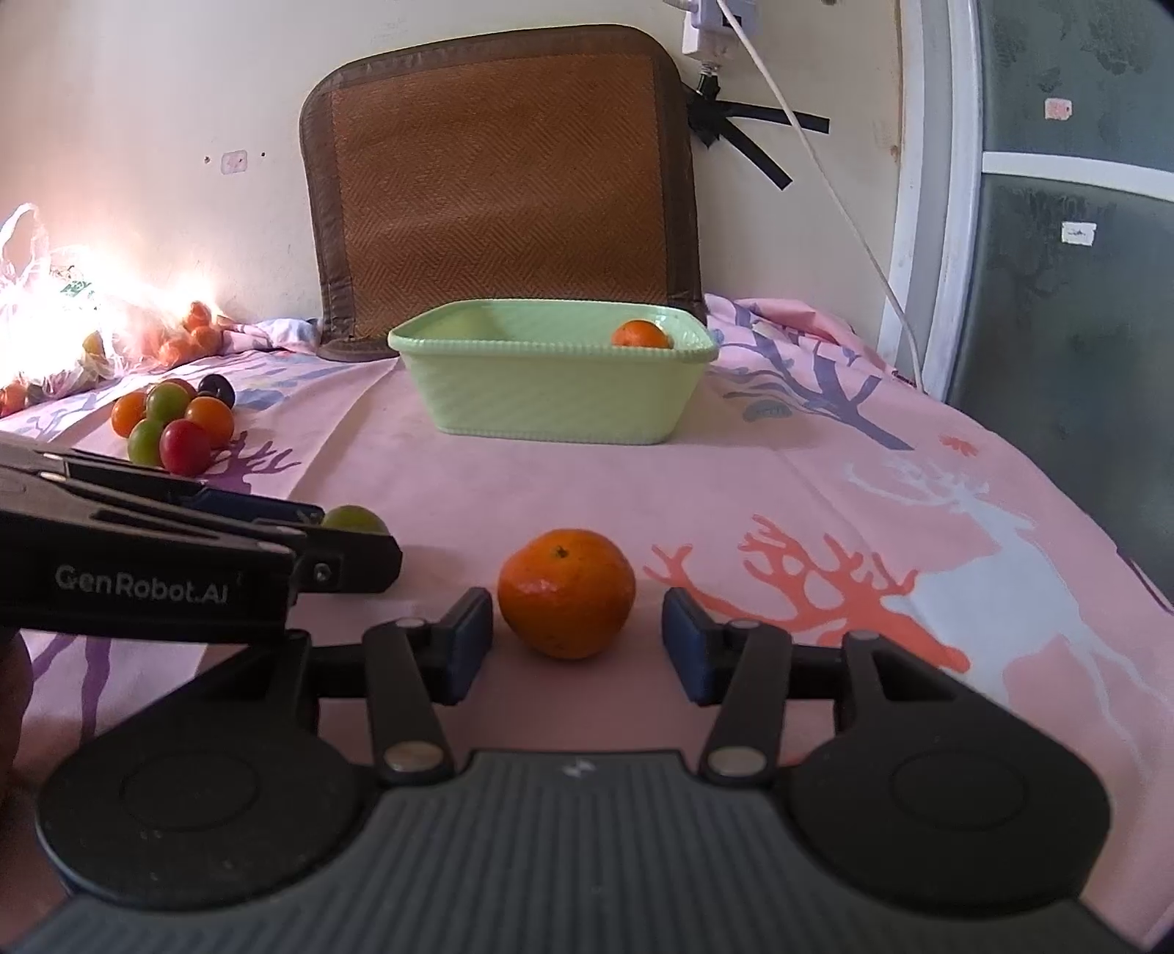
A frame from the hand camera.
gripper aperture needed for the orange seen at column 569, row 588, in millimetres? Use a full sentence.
To fit around the orange seen at column 569, row 588, the fingers should spread 33 mm.

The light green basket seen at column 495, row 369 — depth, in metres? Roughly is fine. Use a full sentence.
Looking through the camera, the light green basket seen at column 495, row 369 is about 0.25 m away.

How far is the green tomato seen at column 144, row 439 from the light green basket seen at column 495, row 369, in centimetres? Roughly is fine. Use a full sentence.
A straight line from the green tomato seen at column 144, row 439 to the light green basket seen at column 495, row 369 would be 20 cm long.

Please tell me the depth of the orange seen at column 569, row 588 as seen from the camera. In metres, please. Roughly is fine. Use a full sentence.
The z-distance from the camera to the orange seen at column 569, row 588 is 0.13 m.

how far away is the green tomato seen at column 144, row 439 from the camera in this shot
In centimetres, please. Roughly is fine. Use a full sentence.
In camera coordinates, the green tomato seen at column 144, row 439 has a depth of 23 cm.

